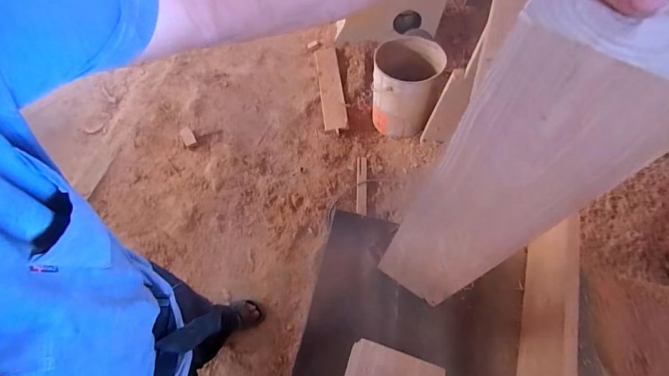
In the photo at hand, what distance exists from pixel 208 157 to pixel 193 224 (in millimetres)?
325

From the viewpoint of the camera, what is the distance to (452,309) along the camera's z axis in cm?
67.0

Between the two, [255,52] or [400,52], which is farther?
[255,52]

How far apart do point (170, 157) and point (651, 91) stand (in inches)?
68.37

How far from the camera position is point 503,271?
2.222ft

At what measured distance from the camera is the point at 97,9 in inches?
8.31

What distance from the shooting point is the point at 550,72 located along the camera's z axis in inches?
9.29

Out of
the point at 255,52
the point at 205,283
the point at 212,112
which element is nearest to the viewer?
the point at 205,283

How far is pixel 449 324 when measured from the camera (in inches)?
25.98

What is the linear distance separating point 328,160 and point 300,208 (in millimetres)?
293

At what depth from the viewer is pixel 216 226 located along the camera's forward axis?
147.8 centimetres

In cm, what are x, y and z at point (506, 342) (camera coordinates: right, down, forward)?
(29.2, 26.3, 63.5)

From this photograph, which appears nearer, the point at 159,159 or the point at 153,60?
the point at 159,159

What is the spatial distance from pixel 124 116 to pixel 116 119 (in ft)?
0.14

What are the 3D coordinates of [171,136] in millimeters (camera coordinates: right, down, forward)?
(-777, -244, 1708)

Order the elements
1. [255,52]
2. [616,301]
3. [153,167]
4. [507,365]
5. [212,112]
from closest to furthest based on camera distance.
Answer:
[507,365] → [616,301] → [153,167] → [212,112] → [255,52]

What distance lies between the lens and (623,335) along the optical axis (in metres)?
0.66

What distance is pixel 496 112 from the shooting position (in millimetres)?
281

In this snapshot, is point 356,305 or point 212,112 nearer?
point 356,305

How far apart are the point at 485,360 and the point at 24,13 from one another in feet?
2.35

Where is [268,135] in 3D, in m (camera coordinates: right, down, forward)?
(-0.319, -0.253, 1.751)

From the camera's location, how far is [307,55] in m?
2.01

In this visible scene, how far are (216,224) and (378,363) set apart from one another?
1.13m
